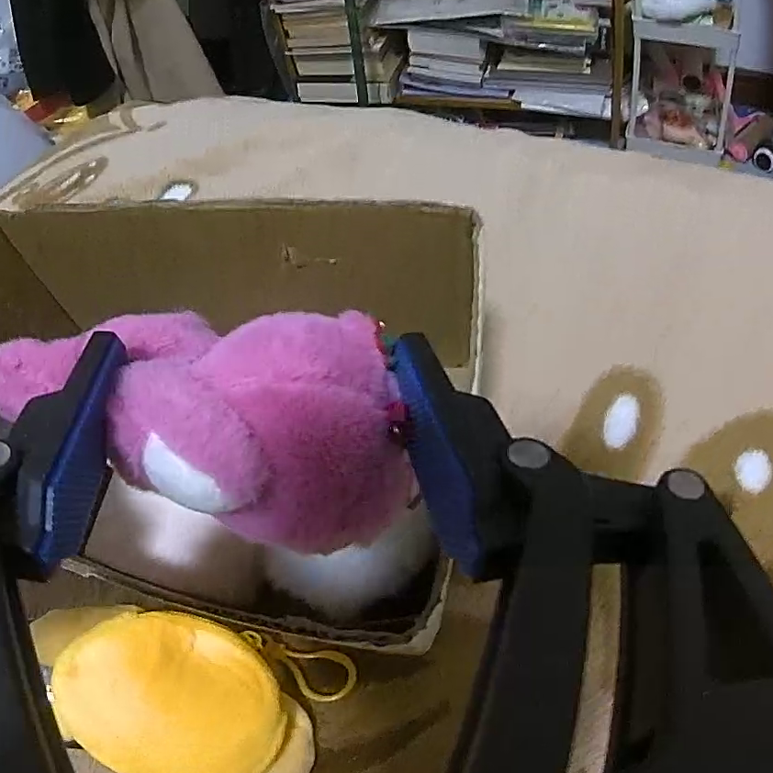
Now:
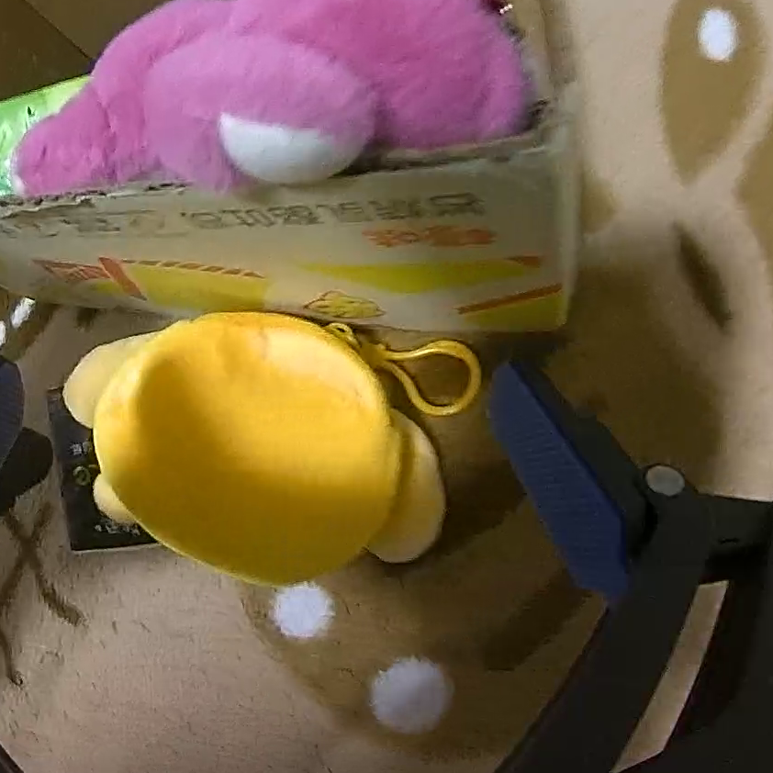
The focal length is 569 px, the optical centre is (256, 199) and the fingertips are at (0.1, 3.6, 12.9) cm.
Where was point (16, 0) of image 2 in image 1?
[16, 256]
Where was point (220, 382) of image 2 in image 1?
[157, 666]
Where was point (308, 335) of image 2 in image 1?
[227, 639]
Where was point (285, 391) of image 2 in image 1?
[204, 678]
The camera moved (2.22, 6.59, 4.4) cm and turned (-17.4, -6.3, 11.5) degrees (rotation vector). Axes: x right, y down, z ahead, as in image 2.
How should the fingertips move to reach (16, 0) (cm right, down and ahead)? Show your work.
Same point in image 1: (16, 256)
Lens distortion: too large to triangulate
Estimated depth ≈ 26.4 cm
Right of the camera ≈ -12.5 cm
Down from the camera ≈ -10.4 cm
From the fingertips = (right, down, depth) − fingertips = (-12.5, -10.4, 26.4) − (0.1, 3.6, 12.9) = (-12.6, -14.0, 13.5) cm
Between the fingers? no
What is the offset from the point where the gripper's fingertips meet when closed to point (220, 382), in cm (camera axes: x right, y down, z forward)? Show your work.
Same point in image 1: (157, 666)
Lens distortion: noticeable, but triangulation still works here
With the camera's turn undone = (157, 666) rotated by (17.4, 6.3, -11.5) degrees = (295, 430)
Shift in x = 295 − 220 = 75 px
Pixels from centre = 295 − 256 = 39 px
Depth = (focal length × move right − pixels from centre × move ahead) / shift = (569 × 2.22 − 39 × 4.4) / 75 = (1263.18 − 171.6) / 75 = 1091.58 / 75 = 14.6 cm
Right of the camera ≈ -1.0 cm
Down from the camera ≈ 4.8 cm
From the fingertips = (right, down, depth) − fingertips = (-1.0, 4.8, 14.6) − (0.1, 3.6, 12.9) = (-1.1, 1.2, 1.7) cm
Between the fingers? maybe
